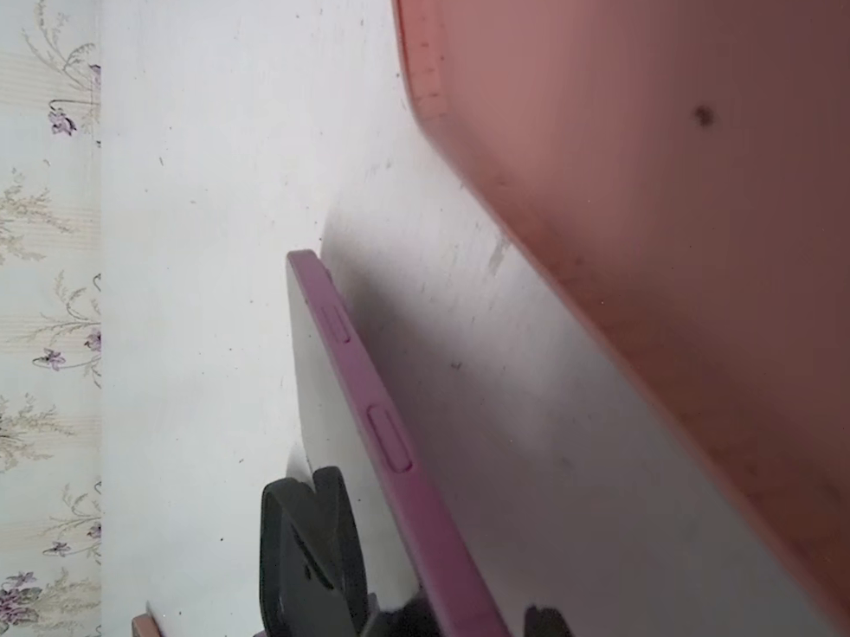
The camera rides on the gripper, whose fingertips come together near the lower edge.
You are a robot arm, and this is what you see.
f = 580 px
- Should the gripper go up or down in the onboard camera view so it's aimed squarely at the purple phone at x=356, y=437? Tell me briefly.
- Head up to aim at the purple phone at x=356, y=437.
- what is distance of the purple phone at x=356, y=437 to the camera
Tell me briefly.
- I'd estimate 10.7 cm.
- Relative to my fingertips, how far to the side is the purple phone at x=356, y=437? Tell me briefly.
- Maybe 2.1 cm to the left.
